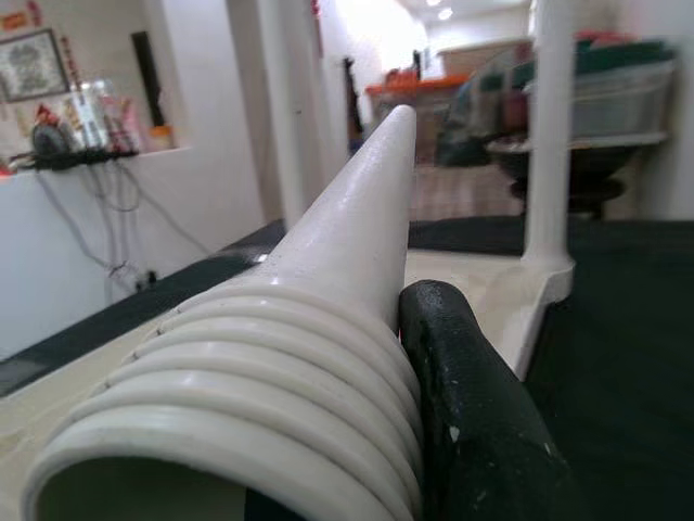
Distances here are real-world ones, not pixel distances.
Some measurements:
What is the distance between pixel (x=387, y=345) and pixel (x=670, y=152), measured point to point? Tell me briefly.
Roughly 110.8 cm.
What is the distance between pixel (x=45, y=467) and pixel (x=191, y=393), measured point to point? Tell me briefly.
Roughly 2.2 cm.
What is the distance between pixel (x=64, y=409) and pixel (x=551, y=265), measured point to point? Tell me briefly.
Roughly 46.8 cm.
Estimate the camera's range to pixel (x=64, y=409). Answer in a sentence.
It's about 34.1 cm away.
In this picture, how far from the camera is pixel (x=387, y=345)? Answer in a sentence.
Pixel (x=387, y=345) sits about 6.9 cm away.
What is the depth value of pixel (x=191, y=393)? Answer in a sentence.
I'd estimate 6.0 cm.
